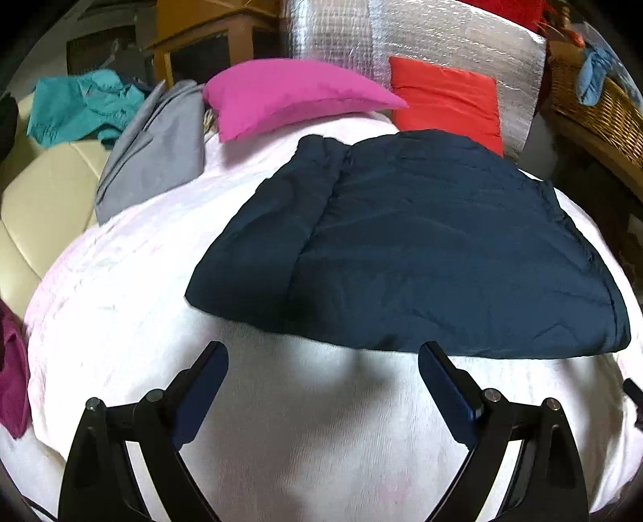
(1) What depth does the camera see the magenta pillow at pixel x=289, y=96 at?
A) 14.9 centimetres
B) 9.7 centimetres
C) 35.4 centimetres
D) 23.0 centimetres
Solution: C
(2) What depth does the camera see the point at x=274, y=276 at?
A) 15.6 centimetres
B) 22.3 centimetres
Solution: A
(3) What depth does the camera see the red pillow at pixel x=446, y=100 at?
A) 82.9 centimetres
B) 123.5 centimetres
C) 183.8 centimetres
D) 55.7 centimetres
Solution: D
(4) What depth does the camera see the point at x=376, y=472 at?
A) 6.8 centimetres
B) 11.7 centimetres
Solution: B
